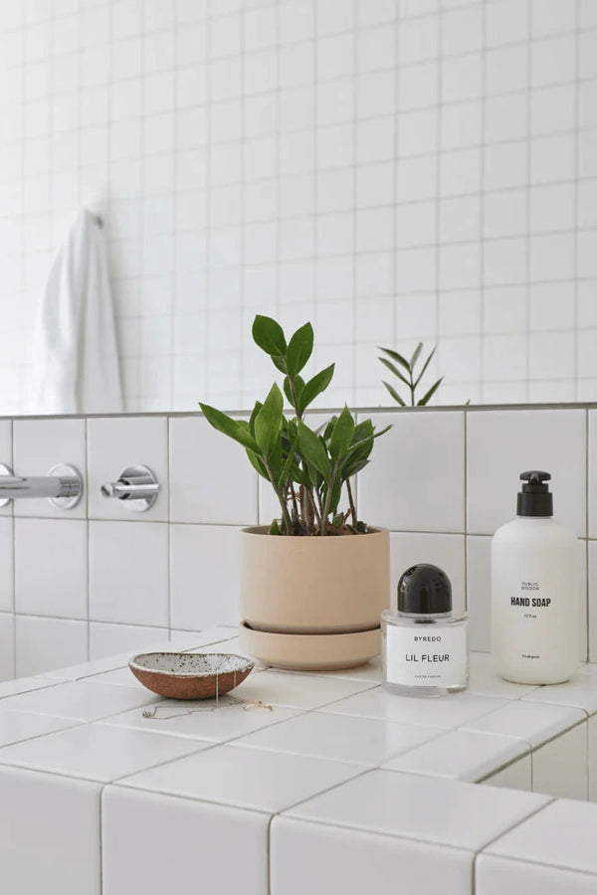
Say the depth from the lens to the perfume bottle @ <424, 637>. ~1.27 meters
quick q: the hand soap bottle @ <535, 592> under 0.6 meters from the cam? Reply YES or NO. NO
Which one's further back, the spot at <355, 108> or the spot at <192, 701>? The spot at <355, 108>
